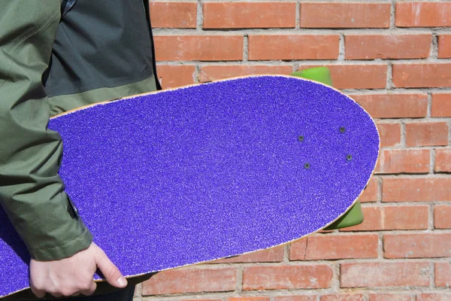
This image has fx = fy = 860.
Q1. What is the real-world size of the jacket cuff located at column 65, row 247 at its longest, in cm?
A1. 9.8

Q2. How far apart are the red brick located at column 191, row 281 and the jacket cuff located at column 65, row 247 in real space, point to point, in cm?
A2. 76.8

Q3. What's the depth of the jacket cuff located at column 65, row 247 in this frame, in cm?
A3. 134.1

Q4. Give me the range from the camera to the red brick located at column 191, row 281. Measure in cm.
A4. 207.3

